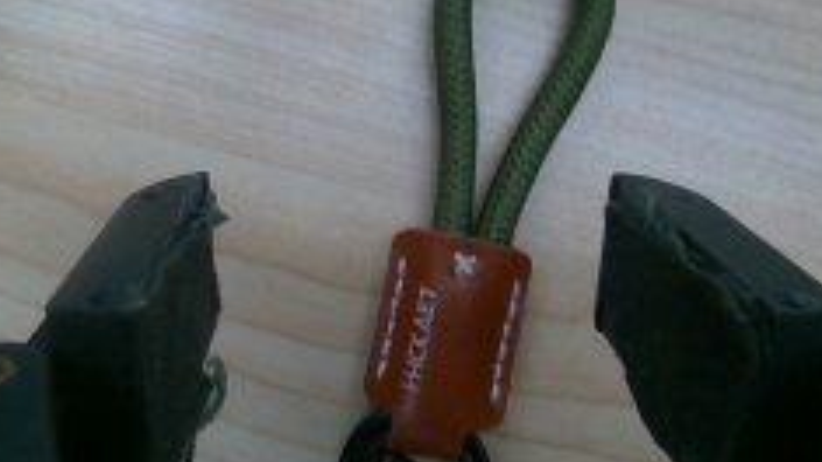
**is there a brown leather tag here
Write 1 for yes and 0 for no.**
1

